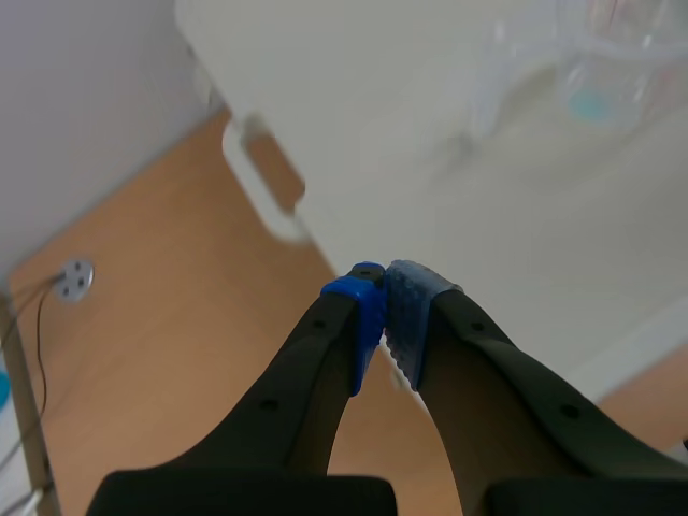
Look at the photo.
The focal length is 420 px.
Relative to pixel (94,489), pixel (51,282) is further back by 4.9 in.
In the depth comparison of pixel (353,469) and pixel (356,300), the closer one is pixel (356,300).
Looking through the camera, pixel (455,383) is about 3.7 in away.
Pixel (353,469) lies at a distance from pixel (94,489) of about 13.7 in.
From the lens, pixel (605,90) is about 10.9 in away.
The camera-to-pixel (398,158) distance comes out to 12.0 in.
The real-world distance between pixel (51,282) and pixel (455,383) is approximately 29.7 in.
